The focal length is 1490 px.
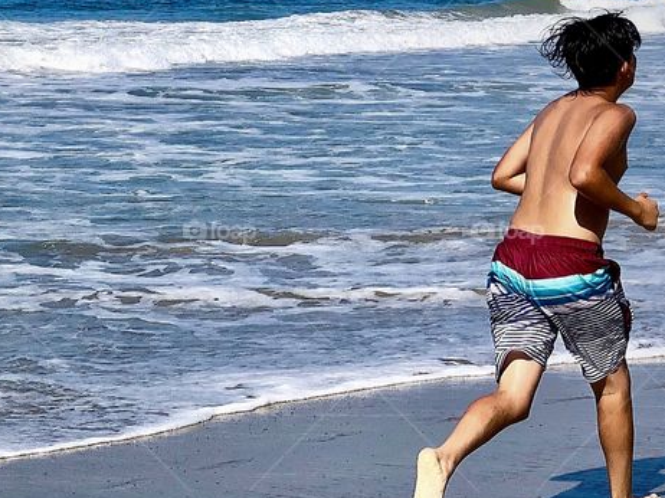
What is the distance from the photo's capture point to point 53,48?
84.4 feet

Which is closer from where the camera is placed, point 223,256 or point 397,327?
point 397,327

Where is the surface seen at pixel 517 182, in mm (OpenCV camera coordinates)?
(565, -204, 4671)

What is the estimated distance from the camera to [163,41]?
2771cm

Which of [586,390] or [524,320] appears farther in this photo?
[586,390]

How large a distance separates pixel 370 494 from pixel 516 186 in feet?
4.39

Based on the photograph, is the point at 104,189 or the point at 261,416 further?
the point at 104,189

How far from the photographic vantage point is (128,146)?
15.3 metres

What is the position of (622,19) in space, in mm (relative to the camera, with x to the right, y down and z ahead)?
(841, -668, 4487)

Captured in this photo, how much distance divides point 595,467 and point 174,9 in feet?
102

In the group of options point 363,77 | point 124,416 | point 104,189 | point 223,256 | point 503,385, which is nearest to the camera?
point 503,385

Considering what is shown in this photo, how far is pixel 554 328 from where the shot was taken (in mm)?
4549

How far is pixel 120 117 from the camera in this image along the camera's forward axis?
18.1 meters

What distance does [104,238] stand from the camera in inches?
407

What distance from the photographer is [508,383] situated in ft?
14.7

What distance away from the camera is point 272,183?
12.9 meters

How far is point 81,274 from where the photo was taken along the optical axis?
9201 millimetres

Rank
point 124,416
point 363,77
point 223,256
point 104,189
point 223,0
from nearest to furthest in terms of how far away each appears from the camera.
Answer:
point 124,416
point 223,256
point 104,189
point 363,77
point 223,0

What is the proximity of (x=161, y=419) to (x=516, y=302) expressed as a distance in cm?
224

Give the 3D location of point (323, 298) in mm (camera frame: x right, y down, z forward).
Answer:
(-55, 289, 8709)

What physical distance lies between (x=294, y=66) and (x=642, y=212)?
2148cm

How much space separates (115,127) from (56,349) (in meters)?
9.80

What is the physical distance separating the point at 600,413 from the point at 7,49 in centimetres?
2148
